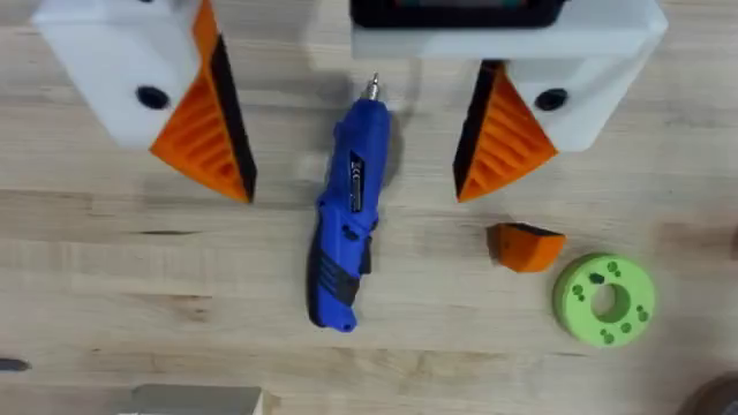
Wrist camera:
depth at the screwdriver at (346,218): 13.9 inches
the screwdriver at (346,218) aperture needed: 2.0 inches
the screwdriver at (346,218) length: 8.8 inches
